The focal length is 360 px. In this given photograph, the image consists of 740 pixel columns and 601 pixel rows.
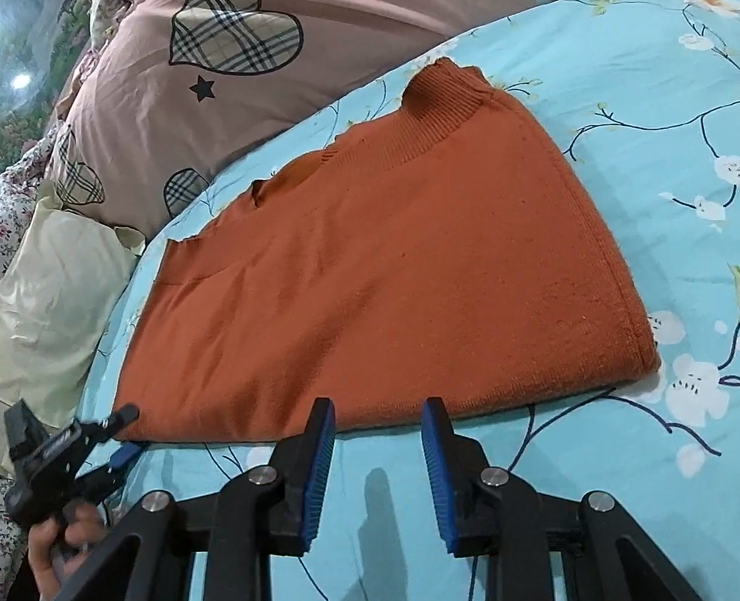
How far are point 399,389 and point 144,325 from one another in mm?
378

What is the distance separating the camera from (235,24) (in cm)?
34.5

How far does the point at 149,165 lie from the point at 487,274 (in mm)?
620

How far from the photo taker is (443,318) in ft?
0.523

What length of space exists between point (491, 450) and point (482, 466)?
0.135 feet

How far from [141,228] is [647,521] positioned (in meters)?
0.848

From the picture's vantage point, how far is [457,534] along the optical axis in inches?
2.51

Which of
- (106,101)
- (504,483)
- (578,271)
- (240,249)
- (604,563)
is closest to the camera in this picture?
(604,563)

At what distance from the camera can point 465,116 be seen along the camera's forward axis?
9.26 inches

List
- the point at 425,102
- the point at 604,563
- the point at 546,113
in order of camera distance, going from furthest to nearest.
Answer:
the point at 425,102, the point at 546,113, the point at 604,563

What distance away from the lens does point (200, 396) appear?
0.232 metres

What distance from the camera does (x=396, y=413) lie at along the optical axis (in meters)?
0.149

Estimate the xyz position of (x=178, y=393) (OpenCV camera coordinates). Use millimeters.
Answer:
(-156, 74, 256)

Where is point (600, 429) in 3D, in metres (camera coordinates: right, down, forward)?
(0.078, 0.043, 0.098)

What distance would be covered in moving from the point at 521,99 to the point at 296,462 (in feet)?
0.918

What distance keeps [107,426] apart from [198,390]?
110 millimetres

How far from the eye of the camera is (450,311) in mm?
159

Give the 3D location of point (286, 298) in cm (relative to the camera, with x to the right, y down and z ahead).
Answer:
(-5.8, -0.2, 24.8)

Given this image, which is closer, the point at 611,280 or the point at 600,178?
the point at 611,280

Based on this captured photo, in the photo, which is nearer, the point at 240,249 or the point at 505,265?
the point at 505,265

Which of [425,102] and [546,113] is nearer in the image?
[546,113]

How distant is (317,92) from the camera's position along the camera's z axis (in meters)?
0.431

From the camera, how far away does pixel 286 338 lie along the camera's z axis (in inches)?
8.41
